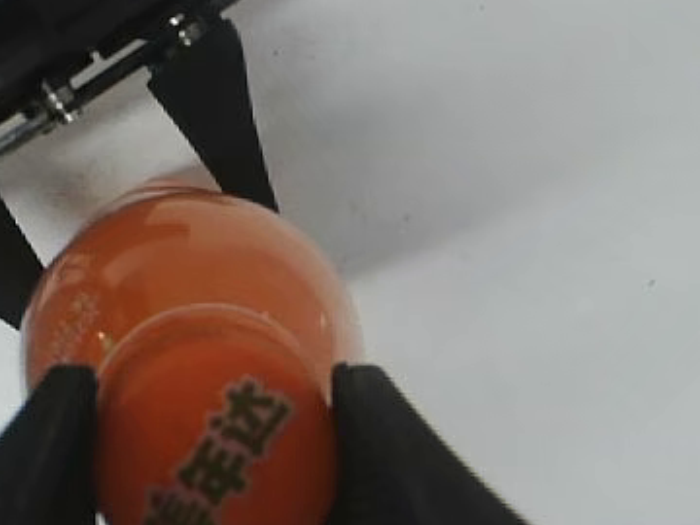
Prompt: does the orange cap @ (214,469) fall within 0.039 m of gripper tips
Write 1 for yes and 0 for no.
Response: 1

